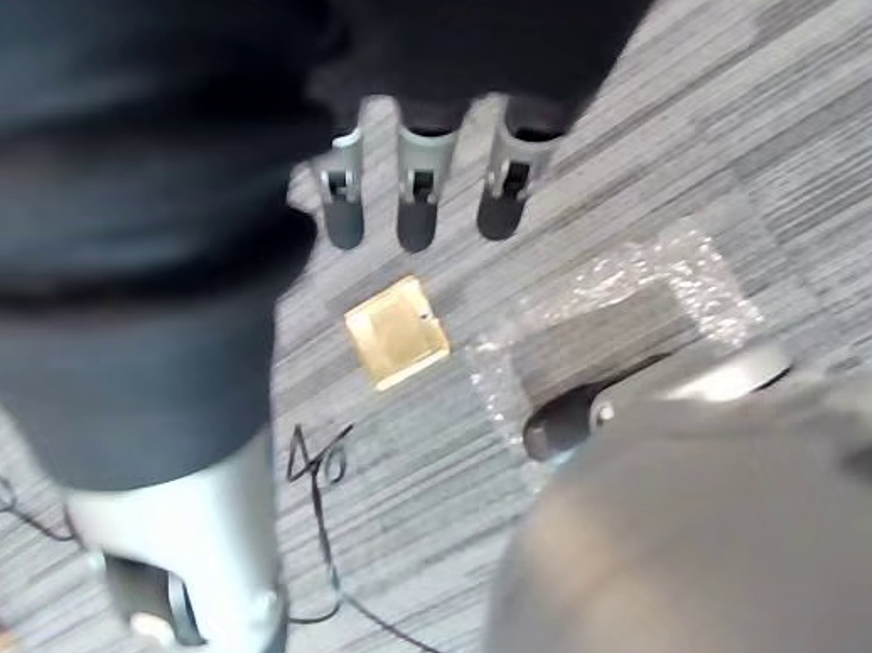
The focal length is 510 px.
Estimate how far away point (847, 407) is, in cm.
15.6
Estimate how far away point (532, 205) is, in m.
0.641
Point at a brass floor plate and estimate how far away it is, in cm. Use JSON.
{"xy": [397, 333], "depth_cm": 65.0}
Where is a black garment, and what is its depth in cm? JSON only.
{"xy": [108, 49], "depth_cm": 4.0}
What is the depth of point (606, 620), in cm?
12.8
